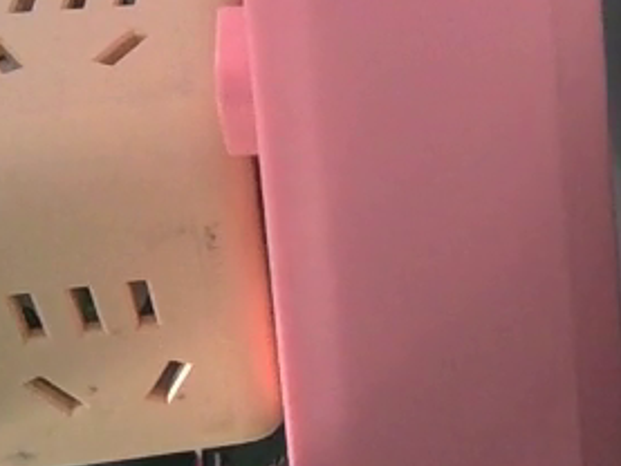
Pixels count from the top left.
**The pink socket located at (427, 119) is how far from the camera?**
I'd estimate 2.8 in.

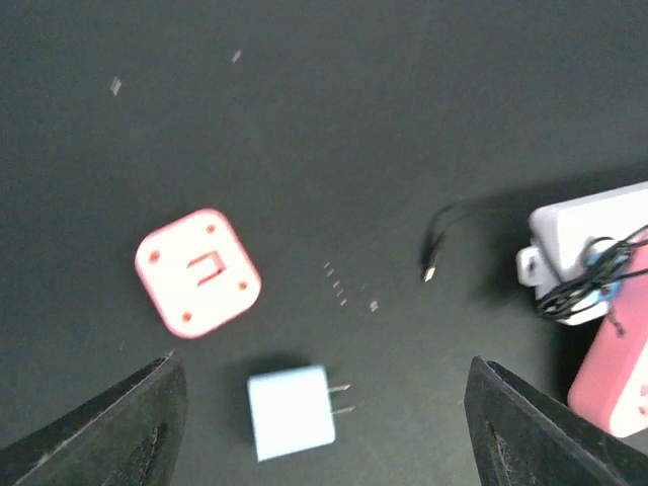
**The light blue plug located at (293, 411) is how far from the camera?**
I'd estimate 8.4 in.

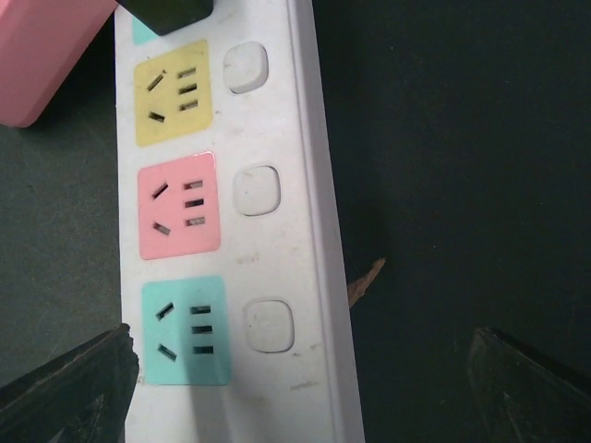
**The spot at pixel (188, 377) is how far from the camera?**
I'd estimate 4.6 in.

